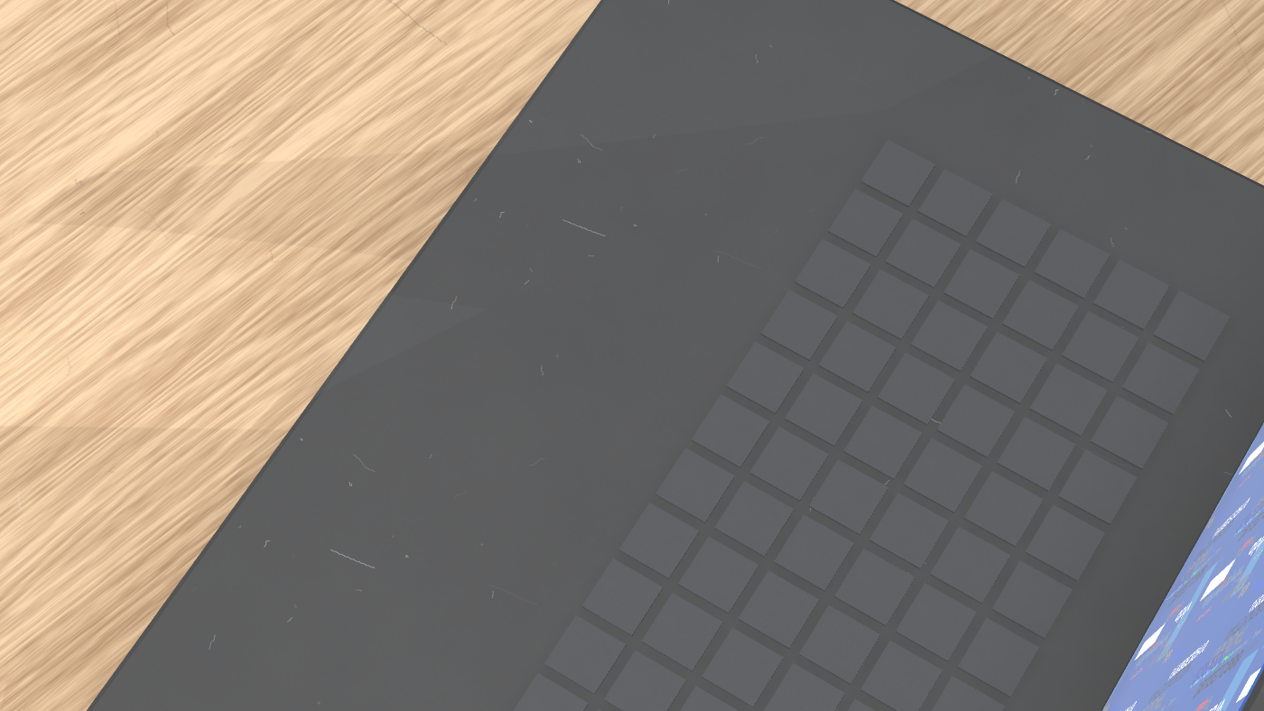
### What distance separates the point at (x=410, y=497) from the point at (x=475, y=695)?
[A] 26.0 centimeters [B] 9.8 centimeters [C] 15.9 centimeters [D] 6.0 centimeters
D

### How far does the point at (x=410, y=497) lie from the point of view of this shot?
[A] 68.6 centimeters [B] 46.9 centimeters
A

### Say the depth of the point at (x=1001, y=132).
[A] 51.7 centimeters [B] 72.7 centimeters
B

